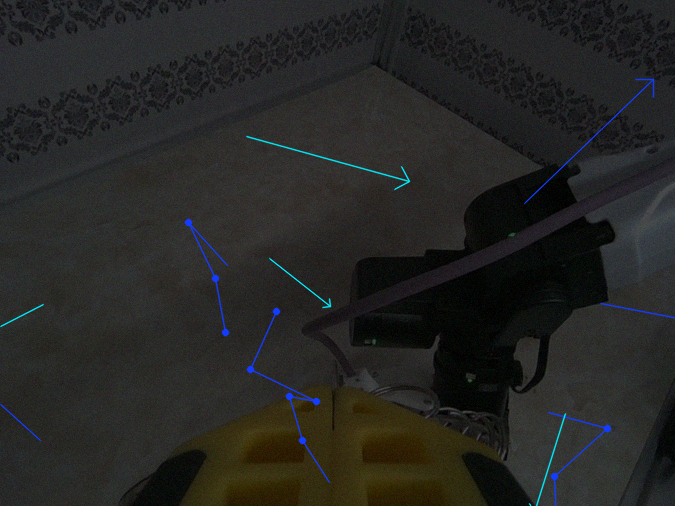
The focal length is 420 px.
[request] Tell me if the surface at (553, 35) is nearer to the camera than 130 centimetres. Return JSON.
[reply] {"value": true}
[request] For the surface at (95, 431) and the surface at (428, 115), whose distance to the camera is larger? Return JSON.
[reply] {"value": "surface at (428, 115)"}
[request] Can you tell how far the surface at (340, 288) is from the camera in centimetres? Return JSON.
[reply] {"value_cm": 51.5}
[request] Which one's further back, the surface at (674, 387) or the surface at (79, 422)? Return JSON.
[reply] {"value": "surface at (674, 387)"}
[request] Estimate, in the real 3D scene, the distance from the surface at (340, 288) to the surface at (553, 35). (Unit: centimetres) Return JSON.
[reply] {"value_cm": 56.9}
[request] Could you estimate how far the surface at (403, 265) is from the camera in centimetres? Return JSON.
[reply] {"value_cm": 28.3}
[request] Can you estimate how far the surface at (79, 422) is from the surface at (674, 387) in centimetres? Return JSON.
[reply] {"value_cm": 65.1}
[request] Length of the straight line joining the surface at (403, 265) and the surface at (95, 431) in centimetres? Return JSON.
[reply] {"value_cm": 32.5}
